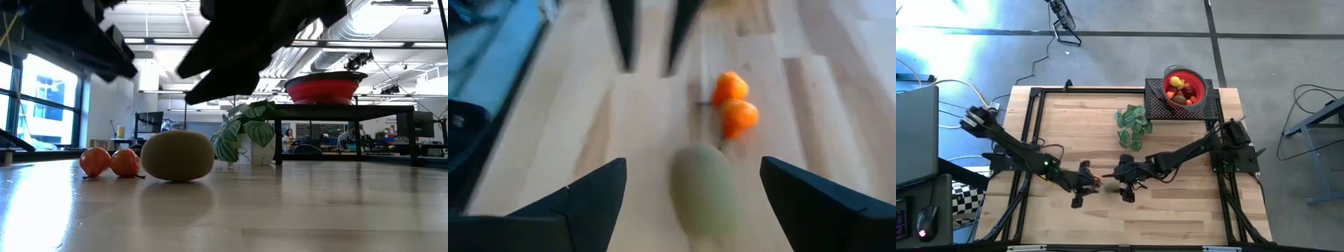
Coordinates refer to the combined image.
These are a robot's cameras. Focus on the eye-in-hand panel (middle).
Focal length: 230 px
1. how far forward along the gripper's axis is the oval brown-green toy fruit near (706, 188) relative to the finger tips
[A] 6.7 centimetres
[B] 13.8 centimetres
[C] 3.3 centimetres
A
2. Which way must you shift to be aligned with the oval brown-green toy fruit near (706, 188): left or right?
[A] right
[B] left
A
